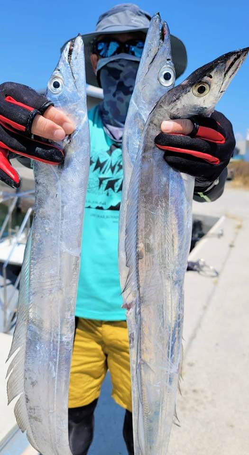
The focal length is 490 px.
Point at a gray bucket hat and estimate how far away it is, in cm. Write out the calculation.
Pixel: (125, 25)
Edge pixels: (67, 41), (182, 43)
Apparent size = √((182 − 67)² + (43 − 41)²) = 115 px
Physical size ≈ 30.4 cm
Distance from the camera = focal length × physical size ÷ apparent size = 490 × 30.4 ÷ 115 = 129.5 cm
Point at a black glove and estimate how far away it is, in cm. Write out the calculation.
Pixel: (200, 149)
Edge pixels: (169, 163), (232, 133)
Apparent size = √((232 − 169)² + (163 − 133)²) = 70 px
Physical size ≈ 13.1 cm
Distance from the camera = focal length × physical size ÷ apparent size = 490 × 13.1 ÷ 70 = 91.7 cm
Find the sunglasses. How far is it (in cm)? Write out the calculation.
Pixel: (118, 48)
Edge pixels: (92, 48), (143, 47)
Apparent size = √((143 − 92)² + (48 − 47)²) = 51 px
Physical size ≈ 13.0 cm
Distance from the camera = focal length × physical size ÷ apparent size = 490 × 13.0 ÷ 51 = 124.9 cm
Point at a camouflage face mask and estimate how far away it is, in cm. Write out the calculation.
Pixel: (116, 94)
Edge pixels: (112, 138), (120, 59)
Apparent size = √((120 − 112)² + (138 − 59)²) = 79 px
Physical size ≈ 20.9 cm
Distance from the camera = focal length × physical size ÷ apparent size = 490 × 20.9 ÷ 79 = 129.6 cm
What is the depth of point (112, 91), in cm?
128.2
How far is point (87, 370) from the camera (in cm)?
131.6
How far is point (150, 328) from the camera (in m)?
0.953
